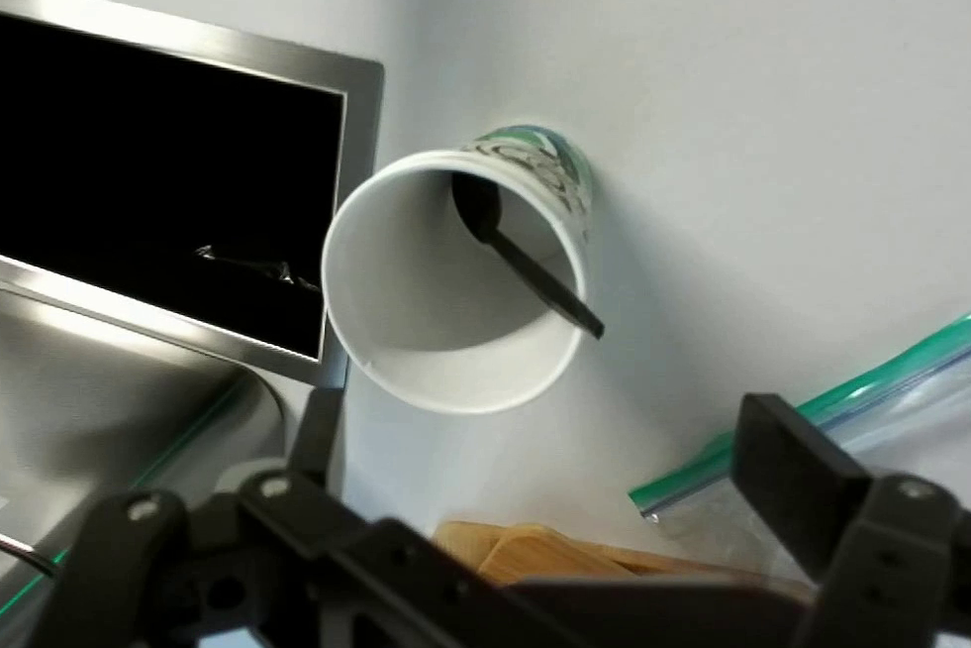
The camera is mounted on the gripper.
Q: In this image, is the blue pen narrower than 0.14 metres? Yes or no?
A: I don't see any blue pen in this image.
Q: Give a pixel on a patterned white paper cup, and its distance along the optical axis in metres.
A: (x=392, y=286), 0.28 metres
